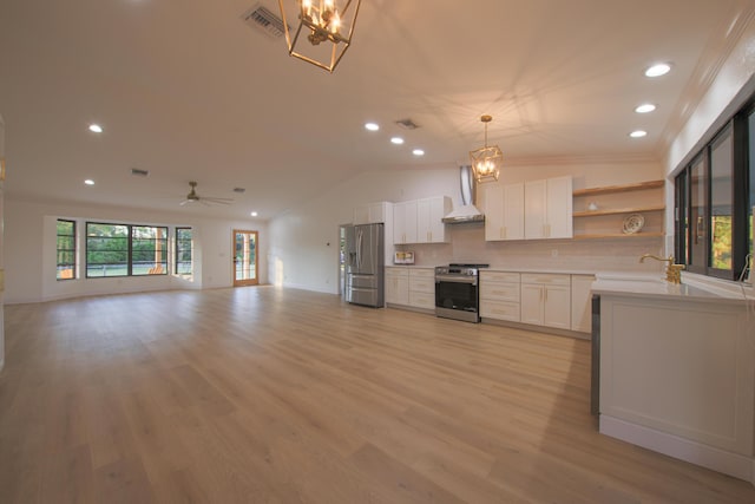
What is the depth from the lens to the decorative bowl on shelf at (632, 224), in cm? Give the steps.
Edge pixels: (622, 223), (644, 223)
Real size parallel to the image plane ≈ 30.0 cm
Size in pixels = 644 - 622 = 22 px
Focal length ≈ 290 px
Depth = focal length × real size / size in pixels = 290 × 30.0 / 22 = 395.5 cm
